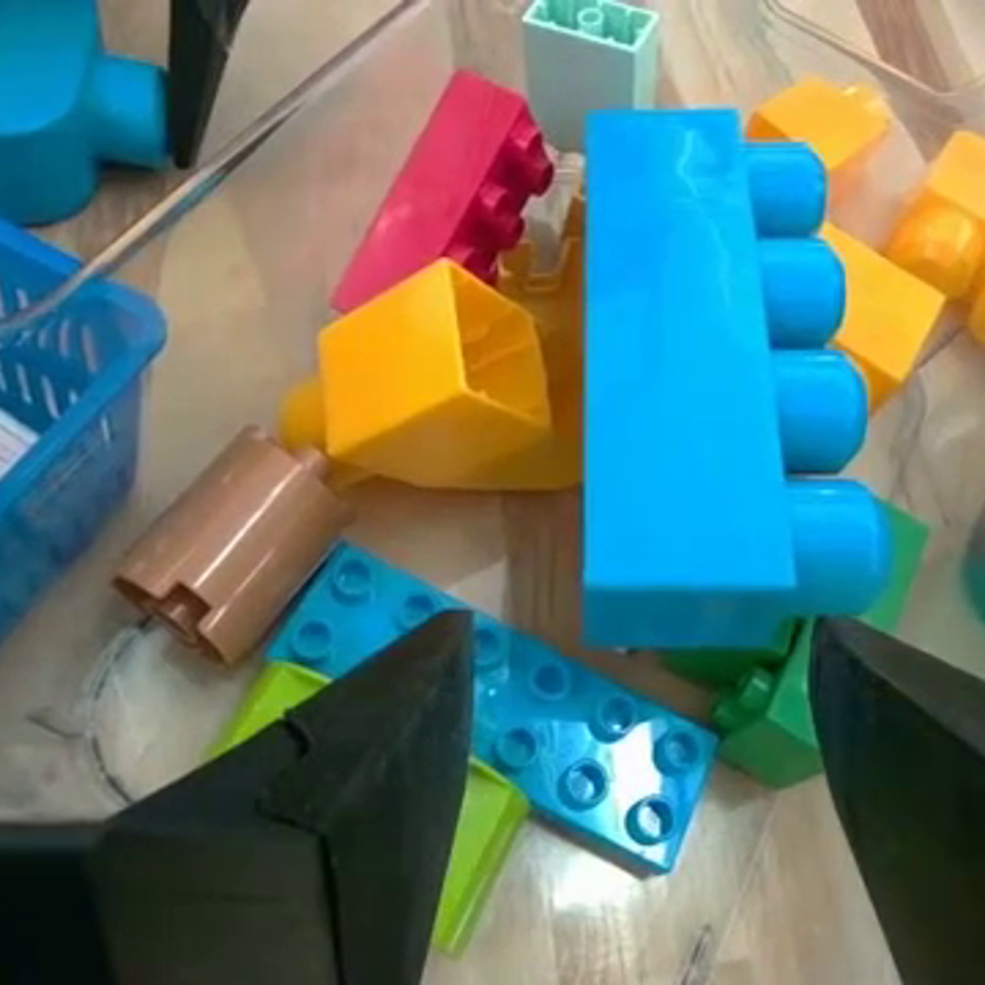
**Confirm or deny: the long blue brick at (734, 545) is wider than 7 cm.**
nope

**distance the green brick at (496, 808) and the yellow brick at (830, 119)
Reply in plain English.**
The distance of the green brick at (496, 808) from the yellow brick at (830, 119) is about 23.5 cm.

